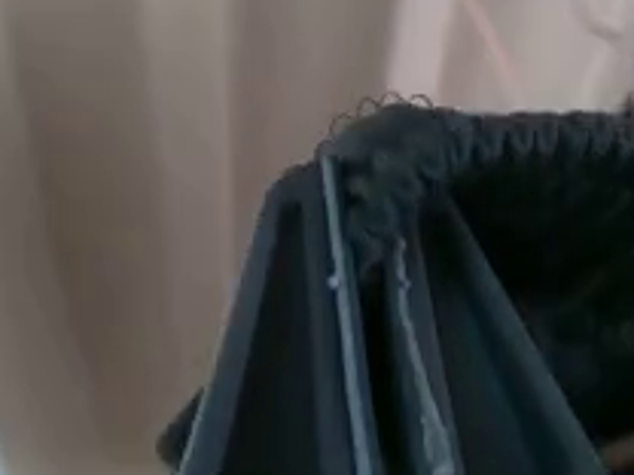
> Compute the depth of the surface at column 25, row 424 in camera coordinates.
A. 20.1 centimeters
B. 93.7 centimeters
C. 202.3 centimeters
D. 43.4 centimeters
B
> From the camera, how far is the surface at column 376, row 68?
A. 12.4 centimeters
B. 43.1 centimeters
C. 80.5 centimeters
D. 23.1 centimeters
C
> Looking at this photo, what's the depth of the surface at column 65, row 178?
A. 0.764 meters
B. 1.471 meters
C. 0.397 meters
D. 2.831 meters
A
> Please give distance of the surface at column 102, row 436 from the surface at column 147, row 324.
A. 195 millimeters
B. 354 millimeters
A
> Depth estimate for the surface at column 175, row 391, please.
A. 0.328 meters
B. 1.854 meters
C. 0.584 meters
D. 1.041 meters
D
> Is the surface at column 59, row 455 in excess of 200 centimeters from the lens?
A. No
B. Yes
A
